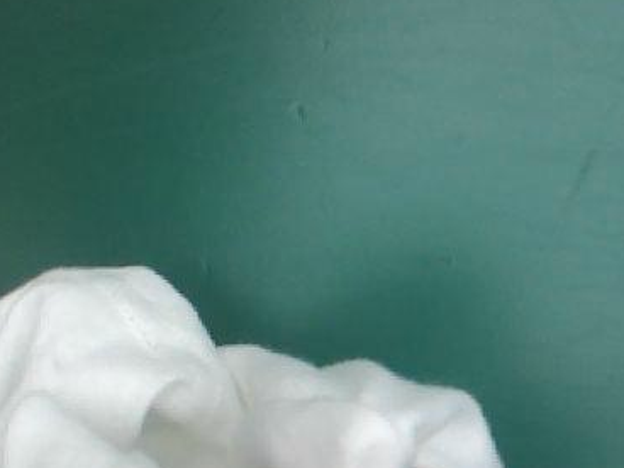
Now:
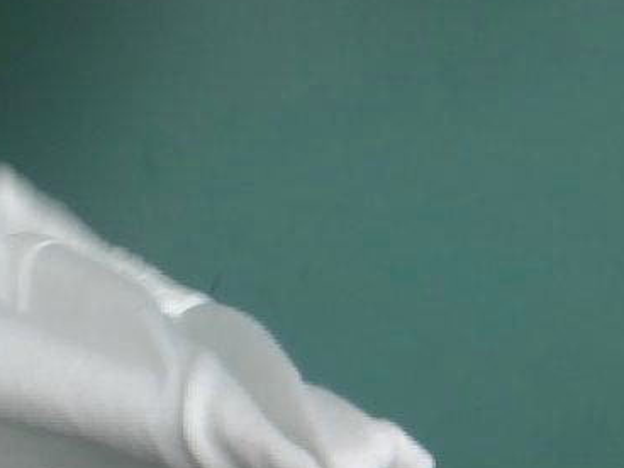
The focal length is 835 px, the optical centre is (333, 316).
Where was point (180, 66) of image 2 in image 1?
out of view
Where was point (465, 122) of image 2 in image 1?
out of view
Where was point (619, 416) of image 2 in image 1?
out of view
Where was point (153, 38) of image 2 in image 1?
out of view
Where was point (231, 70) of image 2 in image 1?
out of view
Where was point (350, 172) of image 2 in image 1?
out of view
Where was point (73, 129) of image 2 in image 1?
out of view
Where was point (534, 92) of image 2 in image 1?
out of view
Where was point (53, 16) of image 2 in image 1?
out of view
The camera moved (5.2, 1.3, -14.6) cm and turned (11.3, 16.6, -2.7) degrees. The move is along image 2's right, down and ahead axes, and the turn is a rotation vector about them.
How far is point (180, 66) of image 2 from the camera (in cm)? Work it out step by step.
Match in image 1: out of view, so can't triangulate
Depth ≈ 34.8 cm
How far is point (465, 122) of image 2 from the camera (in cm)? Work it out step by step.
Match in image 1: out of view, so can't triangulate
Depth ≈ 36.8 cm
